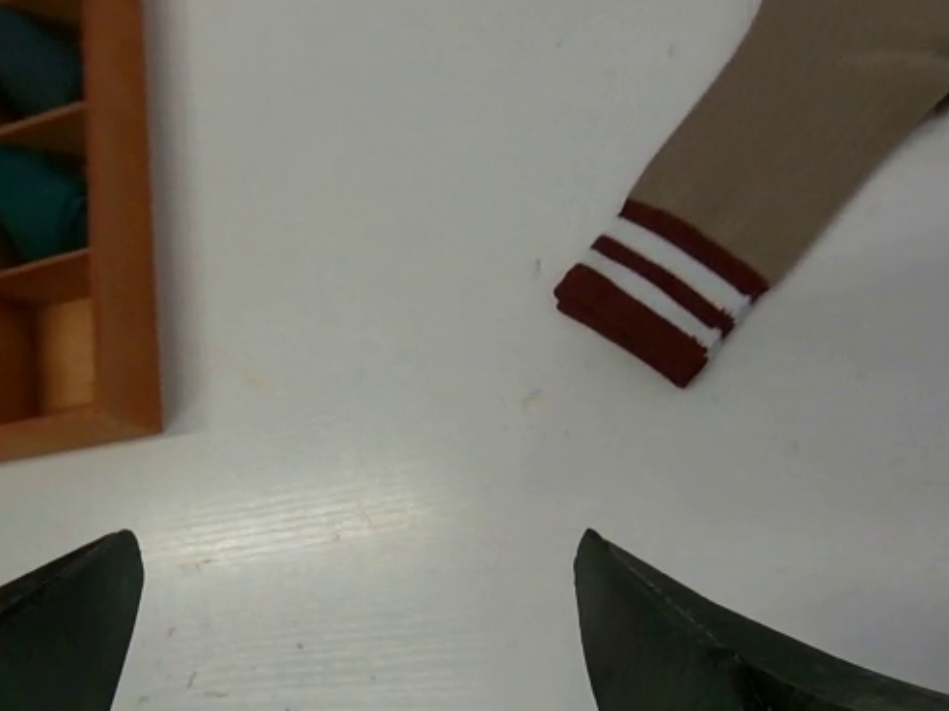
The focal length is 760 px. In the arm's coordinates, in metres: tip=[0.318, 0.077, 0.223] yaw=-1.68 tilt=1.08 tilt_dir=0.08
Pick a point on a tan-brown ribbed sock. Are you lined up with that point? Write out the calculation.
Tan-brown ribbed sock: pixel (827, 82)
Where the gripper would land if it went straight down: (526, 578)
Offset right in the picture ≈ 0.139 m
Offset up in the picture ≈ 0.216 m
Picture right, in the arm's axes = (cos(yaw), sin(yaw)) = (cos(-1.68), sin(-1.68)) = (-0.109, -0.994)
Picture up, in the arm's axes = (-sin(yaw), cos(yaw)) = (0.994, -0.109)
Move = offset right · picture right + offset up · picture up = 0.139 · (-0.109, -0.994) + 0.216 · (0.994, -0.109) = (0.200, -0.162) m
New position = tip + move = (0.318, 0.077) + (0.200, -0.162) = (0.518, -0.085) m
Distance to move = √(0.200² + (-0.162)²) = 0.257 m
Lined up (within 0.02 m)? 0.257 ≥ 0.02, so no
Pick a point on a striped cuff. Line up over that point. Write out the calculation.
Striped cuff: pixel (657, 289)
Where the gripper would land if it went straight down: (526, 578)
Offset right in the picture ≈ 0.063 m
Offset up in the picture ≈ 0.128 m
Picture right, in the arm's axes = (cos(yaw), sin(yaw)) = (cos(-1.68), sin(-1.68)) = (-0.109, -0.994)
Picture up, in the arm's axes = (-sin(yaw), cos(yaw)) = (0.994, -0.109)
Move = offset right · picture right + offset up · picture up = 0.063 · (-0.109, -0.994) + 0.128 · (0.994, -0.109) = (0.120, -0.077) m
New position = tip + move = (0.318, 0.077) + (0.120, -0.077) = (0.438, 0.000) m
Distance to move = √(0.120² + (-0.077)²) = 0.143 m
Already lined up (within 0.02 m)? 0.143 ≥ 0.02, so no
